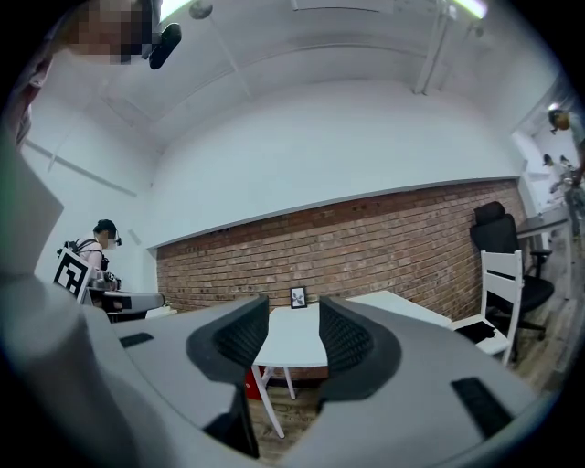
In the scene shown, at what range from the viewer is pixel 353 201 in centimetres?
99.1

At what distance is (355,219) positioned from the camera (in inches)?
37.88

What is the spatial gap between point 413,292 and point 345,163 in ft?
3.512

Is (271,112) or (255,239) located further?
(271,112)

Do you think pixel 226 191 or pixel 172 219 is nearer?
pixel 226 191

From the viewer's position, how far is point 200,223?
3.522 ft

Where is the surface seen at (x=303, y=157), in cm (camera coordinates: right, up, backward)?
(8.1, 58.3, -99.7)

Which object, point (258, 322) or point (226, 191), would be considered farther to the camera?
point (226, 191)

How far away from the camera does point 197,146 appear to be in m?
1.343

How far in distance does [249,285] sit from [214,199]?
31.13 inches

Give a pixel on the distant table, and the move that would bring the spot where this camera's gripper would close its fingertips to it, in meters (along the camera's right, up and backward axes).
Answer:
[402, 302], offset (0.574, -0.311, -0.453)

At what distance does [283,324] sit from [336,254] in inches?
22.40

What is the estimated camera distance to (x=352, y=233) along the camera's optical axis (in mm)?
946

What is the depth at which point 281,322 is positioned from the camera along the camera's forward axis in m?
0.672

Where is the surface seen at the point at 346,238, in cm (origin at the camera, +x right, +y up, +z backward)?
(38.2, -4.2, -94.8)

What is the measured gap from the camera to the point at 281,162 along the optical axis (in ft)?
3.373

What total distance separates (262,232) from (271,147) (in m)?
0.745

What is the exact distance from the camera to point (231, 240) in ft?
3.739
